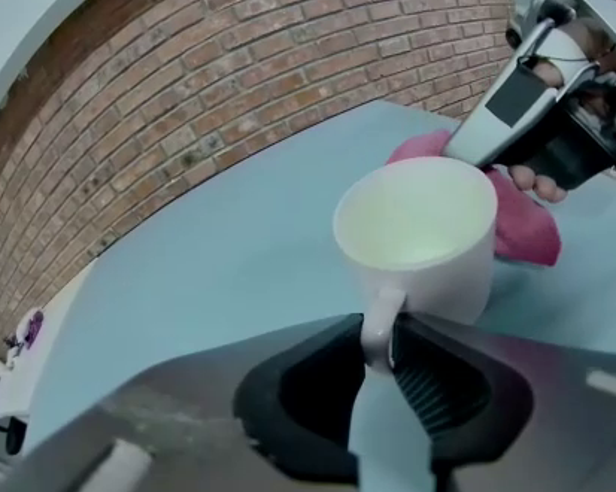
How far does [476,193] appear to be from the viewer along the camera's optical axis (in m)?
0.09

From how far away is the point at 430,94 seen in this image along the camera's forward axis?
57.2 centimetres

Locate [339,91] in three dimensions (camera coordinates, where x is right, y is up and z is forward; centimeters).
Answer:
(7.2, 45.0, 55.8)

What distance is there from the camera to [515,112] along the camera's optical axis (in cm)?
6.3

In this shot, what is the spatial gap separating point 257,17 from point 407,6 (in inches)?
17.72

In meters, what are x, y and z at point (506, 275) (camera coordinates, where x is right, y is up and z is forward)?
(0.143, -0.029, 0.128)

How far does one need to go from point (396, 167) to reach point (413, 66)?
0.70 m

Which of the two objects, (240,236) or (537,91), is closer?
(537,91)

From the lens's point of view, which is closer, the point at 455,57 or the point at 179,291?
the point at 179,291

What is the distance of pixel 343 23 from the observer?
16.96 inches

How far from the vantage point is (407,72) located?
20.62 inches

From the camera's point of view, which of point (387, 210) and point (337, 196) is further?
point (337, 196)

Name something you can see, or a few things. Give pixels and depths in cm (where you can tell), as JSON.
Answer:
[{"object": "blue bench", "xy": [217, 258], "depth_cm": 33.6}, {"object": "mug", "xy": [418, 236]}, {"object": "cloth", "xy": [528, 224], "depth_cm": 9.0}]

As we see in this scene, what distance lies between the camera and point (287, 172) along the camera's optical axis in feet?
1.44

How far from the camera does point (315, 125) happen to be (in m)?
0.60

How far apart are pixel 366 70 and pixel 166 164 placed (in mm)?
665

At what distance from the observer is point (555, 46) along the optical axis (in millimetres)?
35

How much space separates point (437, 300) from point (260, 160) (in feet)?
1.89
